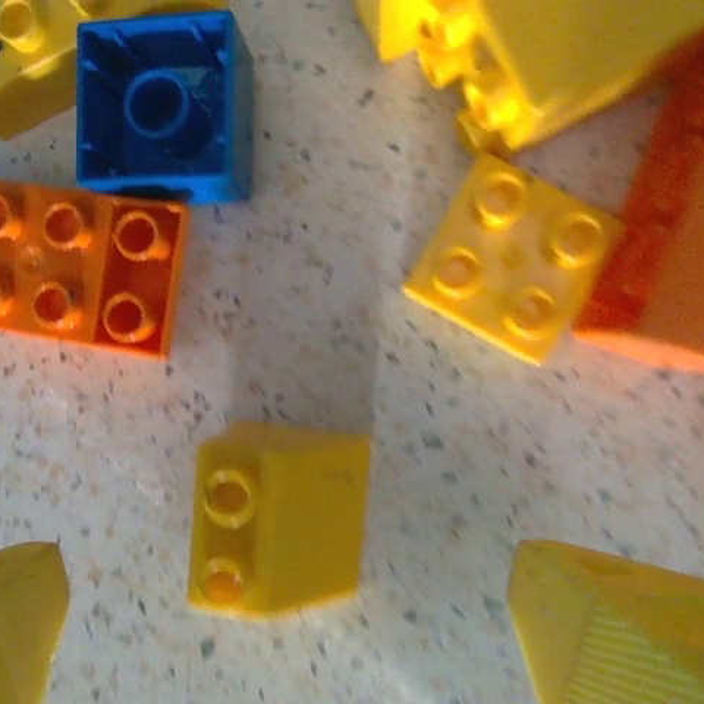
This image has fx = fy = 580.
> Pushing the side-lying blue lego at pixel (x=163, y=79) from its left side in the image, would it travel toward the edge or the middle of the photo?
the middle
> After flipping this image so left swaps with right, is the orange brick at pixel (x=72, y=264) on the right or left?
right
